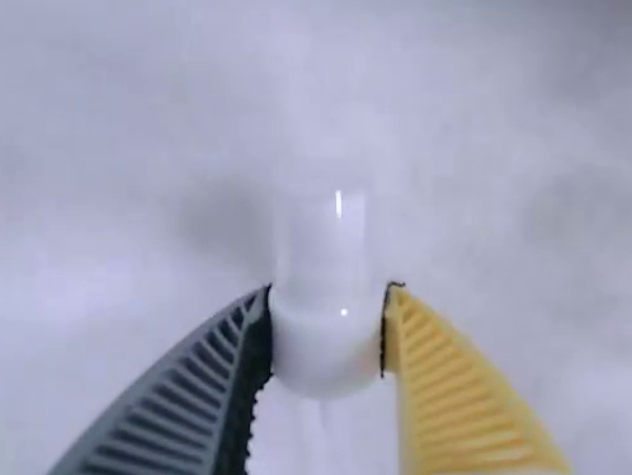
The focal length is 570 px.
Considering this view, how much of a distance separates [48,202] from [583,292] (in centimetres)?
13.6

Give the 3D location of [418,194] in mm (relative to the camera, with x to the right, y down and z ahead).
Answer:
(25, -10, 139)

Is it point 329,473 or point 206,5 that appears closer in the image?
point 206,5

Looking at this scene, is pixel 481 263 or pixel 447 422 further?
pixel 481 263

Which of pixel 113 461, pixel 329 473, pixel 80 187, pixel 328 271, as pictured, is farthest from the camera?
pixel 329 473

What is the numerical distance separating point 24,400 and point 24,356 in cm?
1.3

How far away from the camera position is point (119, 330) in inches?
5.77

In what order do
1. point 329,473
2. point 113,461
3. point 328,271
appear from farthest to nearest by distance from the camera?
point 329,473, point 328,271, point 113,461

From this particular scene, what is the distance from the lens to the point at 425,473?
3.29 inches

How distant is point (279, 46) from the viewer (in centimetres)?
12.8

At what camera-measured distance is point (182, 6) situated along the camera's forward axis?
12.5cm

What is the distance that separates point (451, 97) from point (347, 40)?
28mm

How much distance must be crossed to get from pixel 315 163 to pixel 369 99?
2.0 centimetres

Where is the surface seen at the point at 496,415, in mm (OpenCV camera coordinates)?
(29, 28, 92)

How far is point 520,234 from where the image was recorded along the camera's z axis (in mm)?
144

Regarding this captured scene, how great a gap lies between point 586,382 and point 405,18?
110mm

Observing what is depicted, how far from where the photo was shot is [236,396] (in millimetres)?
97

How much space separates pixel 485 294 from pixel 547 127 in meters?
0.044

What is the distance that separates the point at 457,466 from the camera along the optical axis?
0.084 meters

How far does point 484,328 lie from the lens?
15.2cm

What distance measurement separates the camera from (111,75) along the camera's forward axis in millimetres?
128

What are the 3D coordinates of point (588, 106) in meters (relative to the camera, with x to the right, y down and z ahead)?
(0.065, -0.031, 0.135)

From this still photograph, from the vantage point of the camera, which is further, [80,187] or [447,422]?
[80,187]
